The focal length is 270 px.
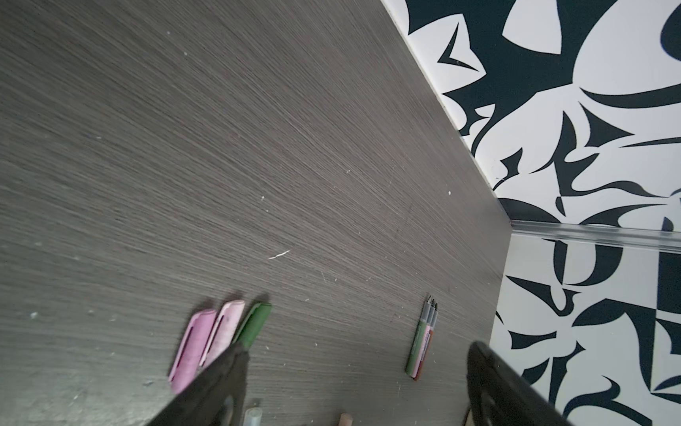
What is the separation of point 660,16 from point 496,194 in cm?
46.6

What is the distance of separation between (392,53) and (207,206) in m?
0.313

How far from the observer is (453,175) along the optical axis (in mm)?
509

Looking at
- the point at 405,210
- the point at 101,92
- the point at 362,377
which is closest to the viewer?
the point at 101,92

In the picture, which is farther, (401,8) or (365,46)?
(401,8)

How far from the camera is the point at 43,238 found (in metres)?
0.172

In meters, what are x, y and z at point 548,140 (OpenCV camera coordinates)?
(0.407, -0.132, 0.492)

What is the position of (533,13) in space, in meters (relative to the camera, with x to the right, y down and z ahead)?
(0.252, -0.243, 0.325)

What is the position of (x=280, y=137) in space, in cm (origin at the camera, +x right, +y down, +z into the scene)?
(-5.9, -7.1, 26.8)

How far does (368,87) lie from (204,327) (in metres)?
0.308

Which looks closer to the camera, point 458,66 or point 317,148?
point 317,148

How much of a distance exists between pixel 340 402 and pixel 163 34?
0.400m

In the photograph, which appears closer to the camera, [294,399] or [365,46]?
[294,399]

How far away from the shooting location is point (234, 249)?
0.805 ft

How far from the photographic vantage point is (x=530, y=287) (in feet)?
2.386

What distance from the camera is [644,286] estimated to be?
578mm

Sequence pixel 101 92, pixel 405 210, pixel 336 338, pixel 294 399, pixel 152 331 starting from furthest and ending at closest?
1. pixel 405 210
2. pixel 336 338
3. pixel 294 399
4. pixel 152 331
5. pixel 101 92

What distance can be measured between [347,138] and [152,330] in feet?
0.834

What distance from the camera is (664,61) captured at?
0.312m

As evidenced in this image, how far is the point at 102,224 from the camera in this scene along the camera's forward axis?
0.618ft

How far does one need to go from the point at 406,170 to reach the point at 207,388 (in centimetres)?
37.7

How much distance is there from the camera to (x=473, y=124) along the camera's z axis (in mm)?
528

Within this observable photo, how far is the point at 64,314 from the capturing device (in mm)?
180
